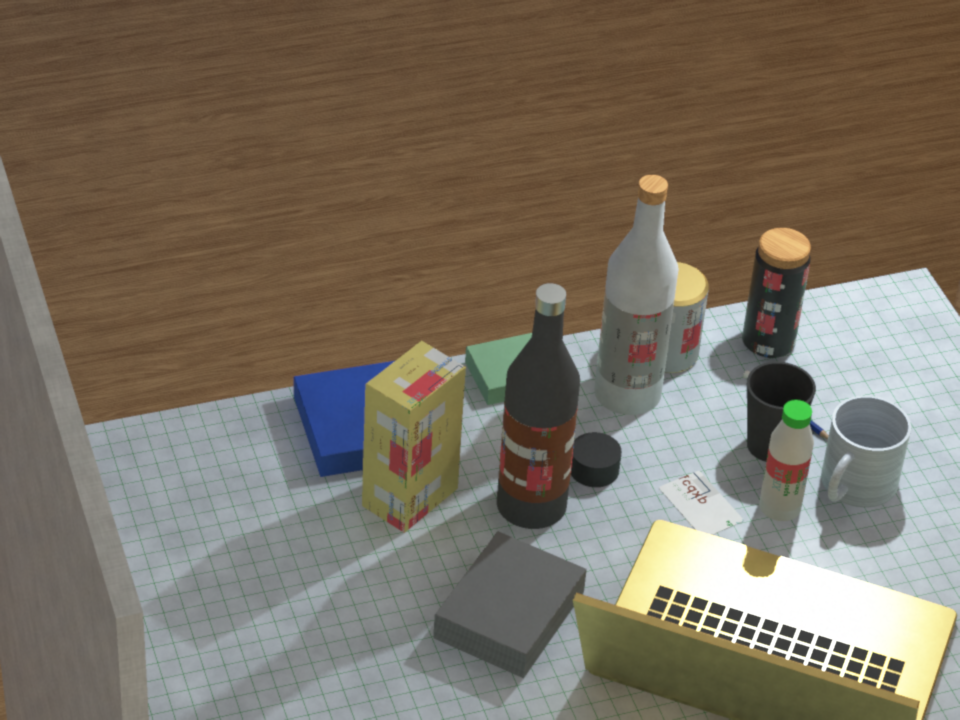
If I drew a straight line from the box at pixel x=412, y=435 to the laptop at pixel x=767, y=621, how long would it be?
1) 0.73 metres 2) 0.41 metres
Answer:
2
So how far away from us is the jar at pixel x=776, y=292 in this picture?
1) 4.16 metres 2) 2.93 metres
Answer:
2
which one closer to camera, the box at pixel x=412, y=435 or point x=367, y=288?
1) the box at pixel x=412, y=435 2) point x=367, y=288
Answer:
1
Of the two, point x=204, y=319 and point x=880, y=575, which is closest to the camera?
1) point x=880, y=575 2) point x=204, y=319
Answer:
1
